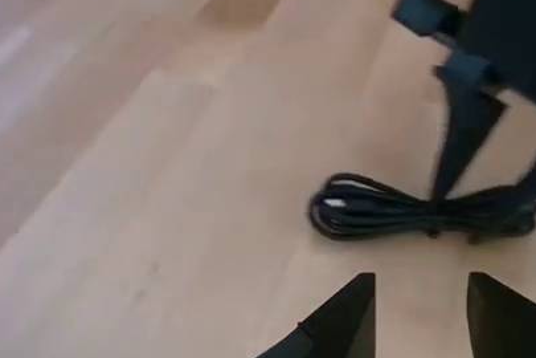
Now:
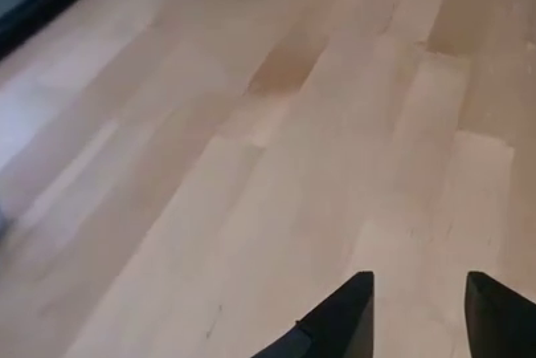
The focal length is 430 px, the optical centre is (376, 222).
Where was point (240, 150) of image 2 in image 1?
[186, 88]
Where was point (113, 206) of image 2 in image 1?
[21, 134]
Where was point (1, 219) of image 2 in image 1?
out of view
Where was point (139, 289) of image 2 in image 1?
[54, 238]
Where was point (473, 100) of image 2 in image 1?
hidden
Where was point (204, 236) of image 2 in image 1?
[138, 184]
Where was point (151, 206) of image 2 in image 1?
[73, 140]
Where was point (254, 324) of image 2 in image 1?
[194, 288]
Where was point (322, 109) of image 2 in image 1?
[283, 55]
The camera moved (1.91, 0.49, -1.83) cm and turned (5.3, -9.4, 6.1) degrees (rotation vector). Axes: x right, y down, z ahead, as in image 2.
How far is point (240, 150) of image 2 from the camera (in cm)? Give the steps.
In image 1: (186, 88)
Lens distortion: small
Corrected for the turn = (186, 88) rotated by (-5.3, 9.4, -6.1) degrees = (258, 152)
Shift in x = 258 - 240 = 18 px
Pixels from centre = 258 - 376 = -118 px
Depth = (focal length * move right - pixels from centre * move ahead) / shift = (430 * 1.91 - (-118) * (-1.83)) / 18 = (821.3 - 215.94) / 18 = 605.36 / 18 = 33.6 cm
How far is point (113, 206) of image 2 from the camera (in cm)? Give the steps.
In image 1: (21, 134)
Lens distortion: small
Corrected for the turn = (21, 134) rotated by (-5.3, 9.4, -6.1) degrees = (125, 212)
Shift in x = 125 - 113 = 12 px
Pixels from centre = 125 - 376 = -251 px
Depth = (focal length * move right - pixels from centre * move ahead) / shift = (430 * 1.91 - (-251) * (-1.83)) / 12 = (821.3 - 459.33) / 12 = 361.97 / 12 = 30.2 cm
